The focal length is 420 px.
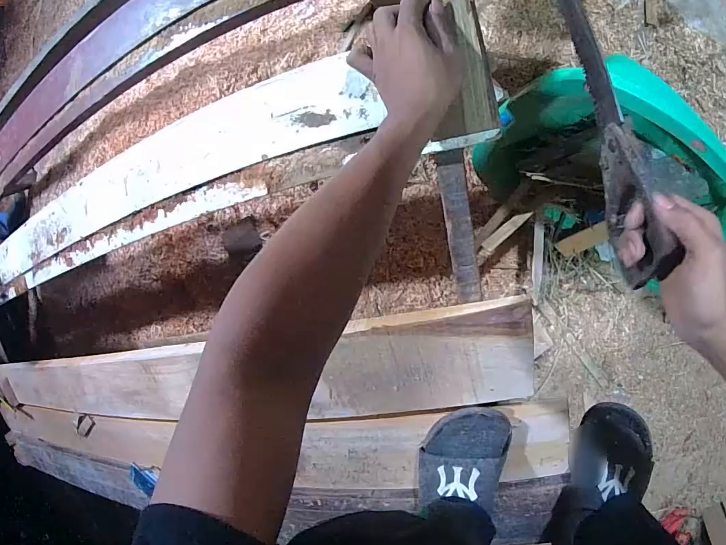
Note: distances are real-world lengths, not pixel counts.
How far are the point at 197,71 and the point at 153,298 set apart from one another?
0.643m

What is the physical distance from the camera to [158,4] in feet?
1.481

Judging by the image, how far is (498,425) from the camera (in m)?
0.481

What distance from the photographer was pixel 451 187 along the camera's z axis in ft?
1.511

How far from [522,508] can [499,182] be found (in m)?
0.590

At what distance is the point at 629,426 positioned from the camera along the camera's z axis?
0.447 metres

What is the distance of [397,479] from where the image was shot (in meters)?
0.574

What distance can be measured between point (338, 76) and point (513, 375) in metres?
0.402

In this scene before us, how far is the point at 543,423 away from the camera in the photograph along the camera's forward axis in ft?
1.581

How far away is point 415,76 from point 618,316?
87.0 centimetres

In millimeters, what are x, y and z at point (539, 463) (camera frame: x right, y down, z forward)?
(230, 266, 502)

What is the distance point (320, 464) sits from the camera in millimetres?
616

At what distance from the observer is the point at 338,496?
2.017 feet

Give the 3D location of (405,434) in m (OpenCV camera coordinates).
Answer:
(0.051, 0.223, 0.554)

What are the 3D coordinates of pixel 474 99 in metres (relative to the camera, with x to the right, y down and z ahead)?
(0.100, -0.168, 0.374)

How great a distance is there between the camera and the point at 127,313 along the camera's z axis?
4.125 ft
